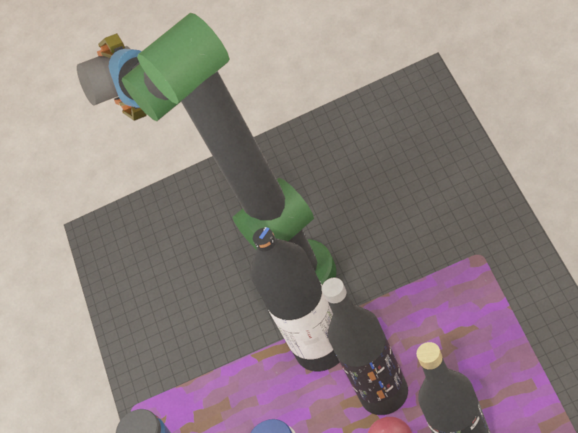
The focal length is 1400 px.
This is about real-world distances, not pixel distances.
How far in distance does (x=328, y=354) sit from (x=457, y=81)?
1577mm

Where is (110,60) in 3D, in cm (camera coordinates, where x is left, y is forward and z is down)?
(29.4, 231.5, -25.8)

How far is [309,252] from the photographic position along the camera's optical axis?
2.23 metres

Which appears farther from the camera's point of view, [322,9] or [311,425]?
[322,9]

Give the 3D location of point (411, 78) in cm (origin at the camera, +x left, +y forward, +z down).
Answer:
(-21.7, 248.9, -24.5)

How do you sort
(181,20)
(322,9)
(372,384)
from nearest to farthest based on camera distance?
(181,20) < (372,384) < (322,9)

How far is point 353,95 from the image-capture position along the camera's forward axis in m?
2.50

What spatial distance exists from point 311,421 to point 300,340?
12.9 cm

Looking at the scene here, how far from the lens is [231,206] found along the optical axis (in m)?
2.44

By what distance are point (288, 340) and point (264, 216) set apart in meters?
0.19

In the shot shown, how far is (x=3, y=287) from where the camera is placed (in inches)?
142.50

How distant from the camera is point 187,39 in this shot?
188.1cm

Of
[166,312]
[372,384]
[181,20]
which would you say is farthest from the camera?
[166,312]

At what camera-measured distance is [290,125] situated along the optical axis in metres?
2.51

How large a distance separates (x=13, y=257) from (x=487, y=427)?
1.99 metres

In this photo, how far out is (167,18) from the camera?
13.250 ft

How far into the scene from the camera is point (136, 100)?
7.207 feet

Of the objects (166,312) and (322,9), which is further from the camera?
(322,9)

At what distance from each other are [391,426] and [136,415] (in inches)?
14.82

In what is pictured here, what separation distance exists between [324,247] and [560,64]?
57.07 inches

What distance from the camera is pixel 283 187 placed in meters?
2.15

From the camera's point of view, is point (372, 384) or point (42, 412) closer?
point (372, 384)

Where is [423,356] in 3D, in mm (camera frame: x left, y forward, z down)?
(-172, 1795, 180)
